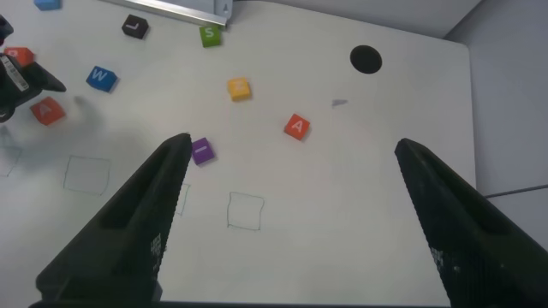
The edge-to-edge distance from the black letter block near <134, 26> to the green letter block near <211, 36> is 8.4 cm.
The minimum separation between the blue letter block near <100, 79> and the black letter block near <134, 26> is 7.4 cm.
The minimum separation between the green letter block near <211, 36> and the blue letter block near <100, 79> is 14.2 cm.
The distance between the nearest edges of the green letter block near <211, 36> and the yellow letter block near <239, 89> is 7.4 cm.
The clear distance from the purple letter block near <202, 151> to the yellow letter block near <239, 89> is 7.7 cm.
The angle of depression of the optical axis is 72°.
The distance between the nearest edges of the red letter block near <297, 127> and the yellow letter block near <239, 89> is 7.3 cm.
